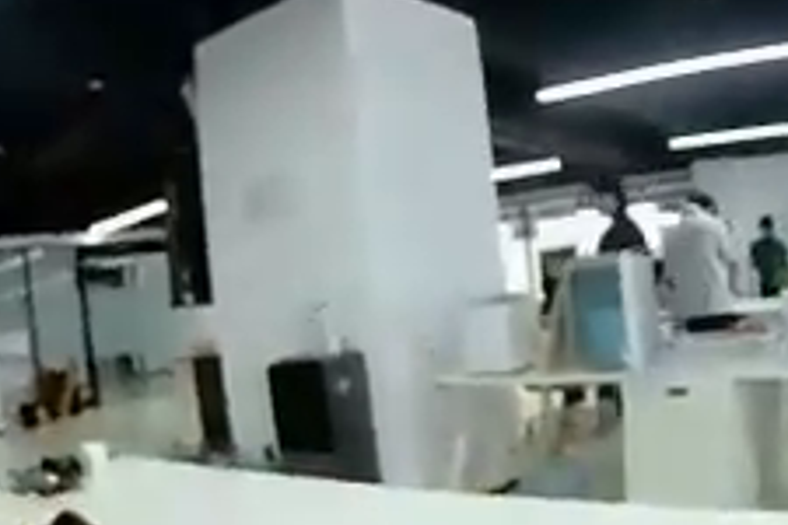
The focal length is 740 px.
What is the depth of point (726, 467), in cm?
223.5
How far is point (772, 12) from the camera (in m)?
3.79
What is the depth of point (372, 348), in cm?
299.8
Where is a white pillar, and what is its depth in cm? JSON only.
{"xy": [344, 99], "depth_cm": 294.1}
